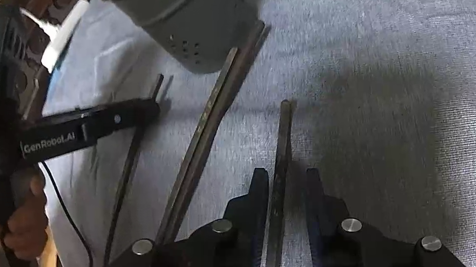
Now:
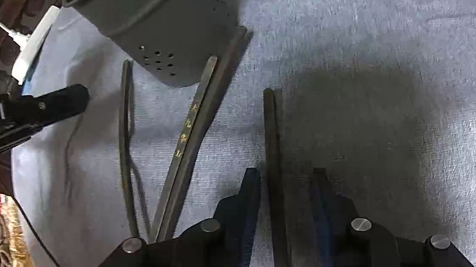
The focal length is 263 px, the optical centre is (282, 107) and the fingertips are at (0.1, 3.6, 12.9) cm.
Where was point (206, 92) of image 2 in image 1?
[226, 79]
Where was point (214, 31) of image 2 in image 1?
[235, 26]
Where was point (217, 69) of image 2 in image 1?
[236, 59]
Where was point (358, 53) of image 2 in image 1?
[362, 47]
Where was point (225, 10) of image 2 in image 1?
[245, 7]
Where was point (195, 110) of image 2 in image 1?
[216, 94]
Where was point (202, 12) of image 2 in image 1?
[224, 9]
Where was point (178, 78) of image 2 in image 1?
[202, 66]
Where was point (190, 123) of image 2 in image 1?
[210, 104]
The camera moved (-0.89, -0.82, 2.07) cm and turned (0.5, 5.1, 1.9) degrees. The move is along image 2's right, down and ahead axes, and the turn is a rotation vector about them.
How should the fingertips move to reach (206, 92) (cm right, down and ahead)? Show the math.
In image 1: (226, 79)
Lens distortion: small
Corrected for the turn = (226, 79) rotated by (-0.5, -5.1, -1.9) degrees = (200, 83)
Shift in y = 83 − 92 = -9 px, too small to triangulate
Depth ≈ 16.3 cm
Right of the camera = (x − centre x) × depth ÷ focal length = (206 − 282) × 16.3 ÷ 263 = -4.7 cm
Down from the camera = (y − centre y) × depth ÷ focal length = (92 − 107) × 16.3 ÷ 263 = -0.9 cm
From the fingertips = (right, down, depth) − fingertips = (-4.7, -0.9, 16.3) − (0.1, 3.6, 12.9) = (-4.8, -4.5, 3.4) cm
Is that point where the fingertips would close? no
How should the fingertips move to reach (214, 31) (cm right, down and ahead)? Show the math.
In image 1: (235, 26)
Lens distortion: small
Corrected for the turn = (235, 26) rotated by (-0.5, -5.1, -1.9) degrees = (208, 29)
Shift in x = 208 − 214 = -6 px, too small to triangulate
Depth ≈ 16.0 cm
Right of the camera ≈ -4.3 cm
Down from the camera ≈ -4.9 cm
From the fingertips = (right, down, depth) − fingertips = (-4.3, -4.9, 16.0) − (0.1, 3.6, 12.9) = (-4.4, -8.5, 3.1) cm
Is that point where the fingertips would close? no
